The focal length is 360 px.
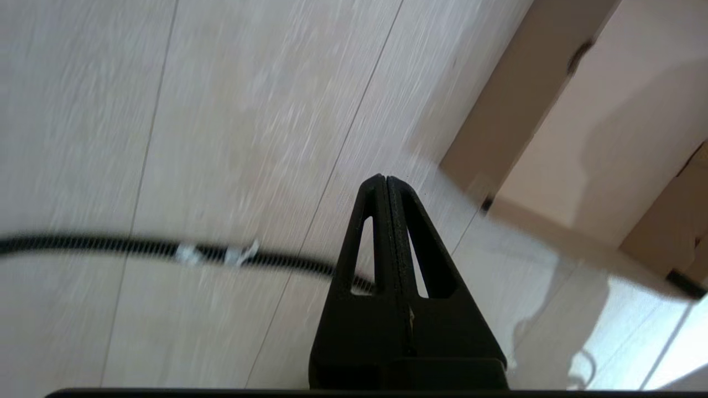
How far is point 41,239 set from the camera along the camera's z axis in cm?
42.5

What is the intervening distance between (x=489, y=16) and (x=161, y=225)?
1.467 ft

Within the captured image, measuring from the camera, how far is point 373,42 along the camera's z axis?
38.3cm

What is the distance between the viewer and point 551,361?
619 millimetres

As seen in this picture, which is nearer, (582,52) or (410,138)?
(582,52)

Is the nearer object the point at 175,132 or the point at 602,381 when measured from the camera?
the point at 175,132

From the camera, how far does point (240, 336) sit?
0.522 meters

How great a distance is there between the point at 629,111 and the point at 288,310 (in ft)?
1.683

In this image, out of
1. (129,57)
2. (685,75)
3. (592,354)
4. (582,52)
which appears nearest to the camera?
(582,52)

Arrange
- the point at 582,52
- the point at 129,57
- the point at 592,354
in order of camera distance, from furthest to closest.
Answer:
the point at 592,354, the point at 129,57, the point at 582,52

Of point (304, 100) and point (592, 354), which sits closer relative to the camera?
point (304, 100)

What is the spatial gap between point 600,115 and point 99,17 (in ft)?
1.835

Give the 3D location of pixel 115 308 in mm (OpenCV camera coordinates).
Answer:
(-320, 142, 482)

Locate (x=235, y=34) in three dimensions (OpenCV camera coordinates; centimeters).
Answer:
(-11.9, -17.0, 36.6)

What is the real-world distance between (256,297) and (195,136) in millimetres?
228

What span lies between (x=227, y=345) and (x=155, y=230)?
203mm

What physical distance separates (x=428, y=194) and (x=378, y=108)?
0.129 meters

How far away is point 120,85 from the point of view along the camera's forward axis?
0.373 meters

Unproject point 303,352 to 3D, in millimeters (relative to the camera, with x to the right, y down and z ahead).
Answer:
(-76, 230, 548)

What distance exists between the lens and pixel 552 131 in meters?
0.439

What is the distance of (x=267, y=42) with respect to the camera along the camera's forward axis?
0.372 metres

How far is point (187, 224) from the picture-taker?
44.4 cm

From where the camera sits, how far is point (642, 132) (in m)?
0.454
